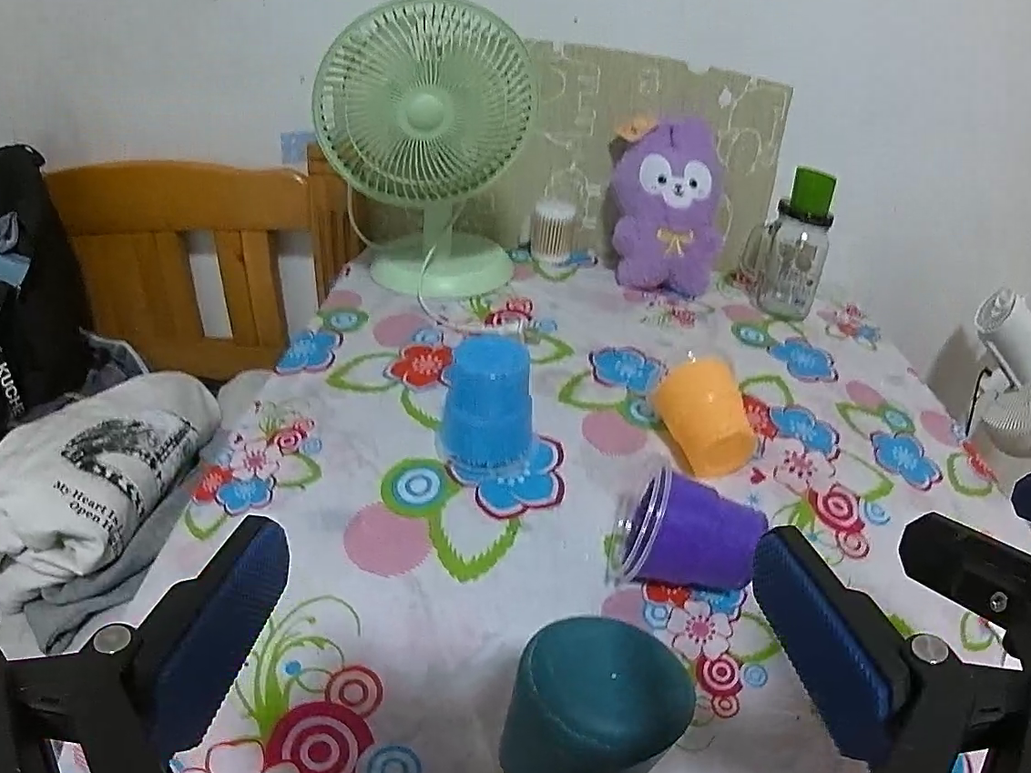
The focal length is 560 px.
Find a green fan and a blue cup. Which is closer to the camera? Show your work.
Green fan: pixel (427, 88), depth ~ 46.4 cm
Blue cup: pixel (488, 405), depth ~ 37.6 cm
Comparison: 37.6 < 46.4
Closer to the camera: blue cup
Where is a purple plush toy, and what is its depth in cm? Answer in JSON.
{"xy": [670, 175], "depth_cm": 63.9}
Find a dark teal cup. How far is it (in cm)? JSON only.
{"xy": [604, 696], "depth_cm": 16.2}
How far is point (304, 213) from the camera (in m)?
0.710
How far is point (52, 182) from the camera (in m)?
0.666
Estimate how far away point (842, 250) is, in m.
0.751
